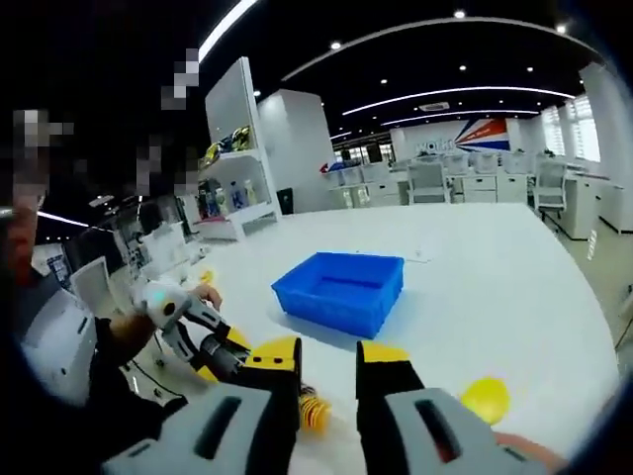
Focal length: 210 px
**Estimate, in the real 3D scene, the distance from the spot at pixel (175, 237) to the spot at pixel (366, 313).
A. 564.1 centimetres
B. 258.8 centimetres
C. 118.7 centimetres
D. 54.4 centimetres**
C. 118.7 centimetres

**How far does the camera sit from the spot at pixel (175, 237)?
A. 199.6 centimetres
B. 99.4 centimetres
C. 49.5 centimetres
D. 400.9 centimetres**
B. 99.4 centimetres

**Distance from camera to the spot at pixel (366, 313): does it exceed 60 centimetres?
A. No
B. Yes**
A. No

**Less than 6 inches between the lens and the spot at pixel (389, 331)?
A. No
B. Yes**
A. No

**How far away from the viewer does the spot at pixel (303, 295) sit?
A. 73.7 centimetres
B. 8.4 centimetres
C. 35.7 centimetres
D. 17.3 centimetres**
C. 35.7 centimetres

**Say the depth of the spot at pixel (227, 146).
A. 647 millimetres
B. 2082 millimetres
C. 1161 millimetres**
C. 1161 millimetres

